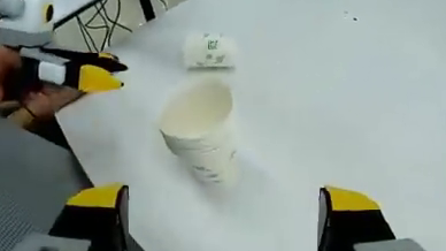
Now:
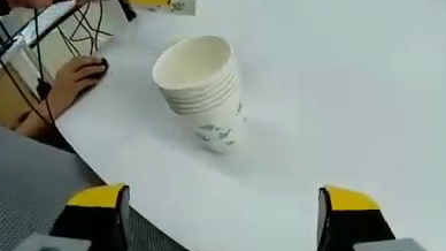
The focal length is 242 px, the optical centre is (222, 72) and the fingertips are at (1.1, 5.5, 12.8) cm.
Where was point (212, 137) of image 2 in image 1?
[203, 175]
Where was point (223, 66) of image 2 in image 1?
[221, 122]
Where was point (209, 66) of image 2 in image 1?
[209, 119]
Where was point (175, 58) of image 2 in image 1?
[178, 104]
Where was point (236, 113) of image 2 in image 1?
[229, 158]
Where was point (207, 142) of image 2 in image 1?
[199, 176]
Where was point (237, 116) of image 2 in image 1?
[229, 161]
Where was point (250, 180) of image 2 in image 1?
[235, 218]
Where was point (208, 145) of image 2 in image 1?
[200, 178]
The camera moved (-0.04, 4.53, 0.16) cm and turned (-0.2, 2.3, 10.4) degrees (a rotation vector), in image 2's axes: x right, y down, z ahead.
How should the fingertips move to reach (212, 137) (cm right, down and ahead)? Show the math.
Match in image 1: (203, 175)
Lens distortion: too large to triangulate
Estimated depth ≈ 23.9 cm
Right of the camera ≈ -1.1 cm
Down from the camera ≈ 6.6 cm
From the fingertips = (right, down, depth) − fingertips = (-1.1, 6.6, 23.9) − (1.1, 5.5, 12.8) = (-2.2, 1.1, 11.1) cm
Between the fingers? no
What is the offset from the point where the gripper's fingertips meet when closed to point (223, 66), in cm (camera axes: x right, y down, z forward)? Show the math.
Match in image 1: (221, 122)
Lens distortion: small
Corrected for the turn = (221, 122) rotated by (0.2, -2.3, -10.4) degrees = (220, 121)
Disparity in y = 121 − 66 = 55 px
Pixels from centre = 121 − 72 = 49 px
Depth = (focal length × move down − pixels from centre × move ahead) ÷ disparity = (242 × 4.53 − 49 × 0.16) ÷ 55 = (1096.26 − 7.84) ÷ 55 = 1088.42 ÷ 55 = 19.8 cm
Right of the camera = (x − centre x) × depth ÷ focal length = (223 − 222) × 19.8 ÷ 242 = 0.1 cm
Down from the camera = (y − centre y) × depth ÷ focal length = (66 − 72) × 19.8 ÷ 242 = -0.5 cm
From the fingertips = (right, down, depth) − fingertips = (0.1, -0.5, 19.8) − (1.1, 5.5, 12.8) = (-1.0, -6.0, 7.0) cm
Between the fingers? no
